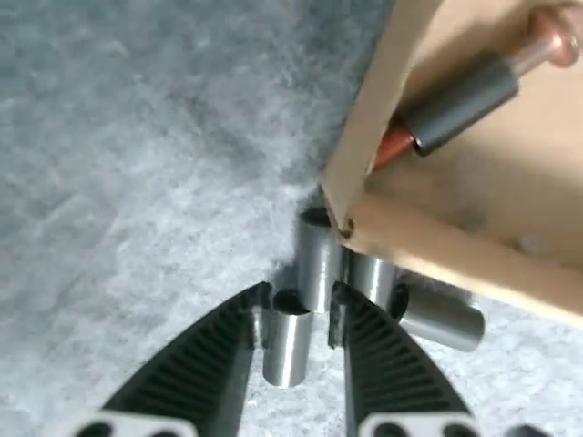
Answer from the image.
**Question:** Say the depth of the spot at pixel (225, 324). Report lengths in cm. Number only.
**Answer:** 10.5

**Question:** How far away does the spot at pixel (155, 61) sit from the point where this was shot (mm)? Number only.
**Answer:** 137

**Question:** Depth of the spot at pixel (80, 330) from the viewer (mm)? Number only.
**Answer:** 164

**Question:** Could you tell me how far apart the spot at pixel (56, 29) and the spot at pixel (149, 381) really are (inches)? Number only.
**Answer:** 4.6

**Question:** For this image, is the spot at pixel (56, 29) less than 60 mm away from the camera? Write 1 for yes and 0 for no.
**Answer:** 0

